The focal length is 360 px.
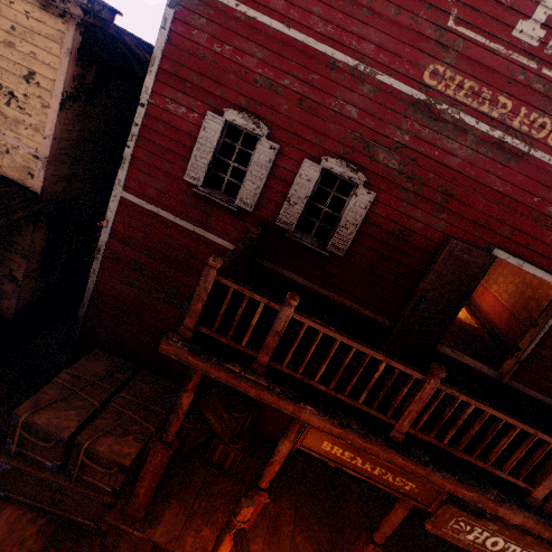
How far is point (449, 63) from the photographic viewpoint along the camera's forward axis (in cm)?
561

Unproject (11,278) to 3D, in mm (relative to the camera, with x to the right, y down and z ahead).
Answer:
(-5953, 13, 8617)

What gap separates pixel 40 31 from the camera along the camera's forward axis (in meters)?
6.69

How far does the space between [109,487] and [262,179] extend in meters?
6.05

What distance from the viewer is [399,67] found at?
5.79m

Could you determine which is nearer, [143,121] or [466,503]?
[143,121]

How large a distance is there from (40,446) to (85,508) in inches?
54.5

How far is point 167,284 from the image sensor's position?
8.00 m

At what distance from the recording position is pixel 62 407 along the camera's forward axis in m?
6.66

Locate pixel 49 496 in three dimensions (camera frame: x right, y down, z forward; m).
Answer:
(-3.87, 3.79, 6.70)

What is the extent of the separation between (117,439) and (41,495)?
1.66 m

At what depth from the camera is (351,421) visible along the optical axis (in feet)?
14.4

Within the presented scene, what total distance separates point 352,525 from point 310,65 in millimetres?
9135

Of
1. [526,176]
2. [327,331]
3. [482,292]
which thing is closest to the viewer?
[327,331]

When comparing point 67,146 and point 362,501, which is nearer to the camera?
point 67,146

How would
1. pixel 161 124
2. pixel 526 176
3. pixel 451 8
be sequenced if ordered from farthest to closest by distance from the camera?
pixel 161 124
pixel 526 176
pixel 451 8

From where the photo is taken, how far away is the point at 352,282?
7167 millimetres

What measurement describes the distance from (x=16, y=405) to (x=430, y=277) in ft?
29.4

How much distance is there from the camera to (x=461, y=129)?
232 inches

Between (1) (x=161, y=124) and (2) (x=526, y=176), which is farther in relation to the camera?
(1) (x=161, y=124)

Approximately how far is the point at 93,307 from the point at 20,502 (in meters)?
3.70

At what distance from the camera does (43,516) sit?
6.80 m

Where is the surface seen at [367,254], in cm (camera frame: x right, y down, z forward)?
(183, -44, 692)
